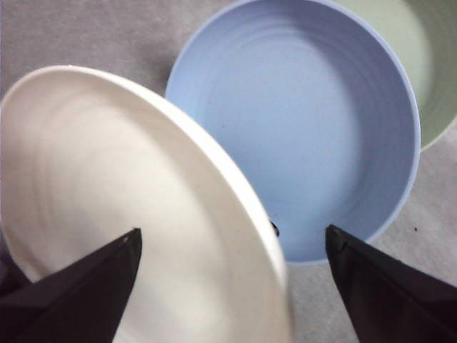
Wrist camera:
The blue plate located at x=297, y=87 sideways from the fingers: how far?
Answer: 48 mm to the right
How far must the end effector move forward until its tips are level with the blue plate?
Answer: 135 mm
